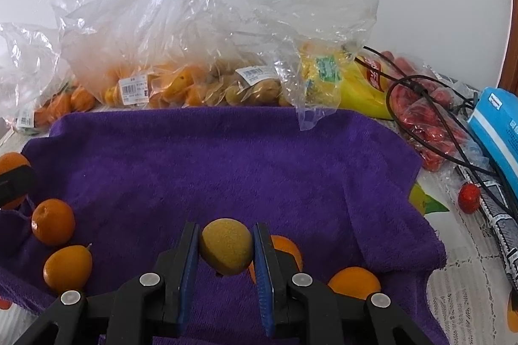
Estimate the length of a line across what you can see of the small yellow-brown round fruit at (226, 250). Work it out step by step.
Real size ≈ 2.4 cm
Edge pixels: (226, 218), (226, 275)
Size in pixels = 275 - 218 = 57 px
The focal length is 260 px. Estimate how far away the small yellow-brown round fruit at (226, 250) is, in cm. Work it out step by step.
Distance = focal length · real size / size in pixels = 260 · 2.4 / 57 = 10.9 cm
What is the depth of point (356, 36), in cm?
17.9
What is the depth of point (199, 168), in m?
0.235
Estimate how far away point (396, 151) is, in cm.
19.3
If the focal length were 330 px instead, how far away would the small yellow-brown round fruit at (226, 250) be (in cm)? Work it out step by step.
Distance = focal length · real size / size in pixels = 330 · 2.4 / 57 = 13.9 cm
